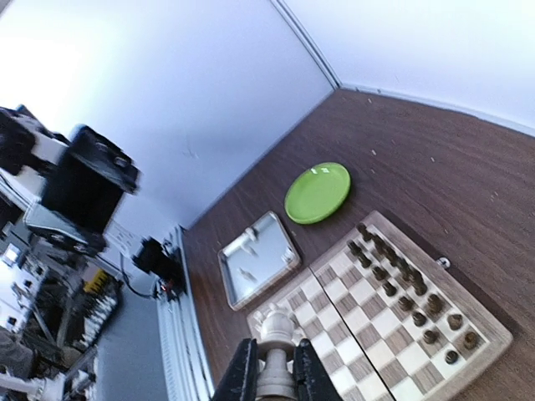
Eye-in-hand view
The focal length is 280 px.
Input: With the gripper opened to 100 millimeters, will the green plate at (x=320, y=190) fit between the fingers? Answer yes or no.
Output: no
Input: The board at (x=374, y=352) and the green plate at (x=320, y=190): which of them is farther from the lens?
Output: the green plate
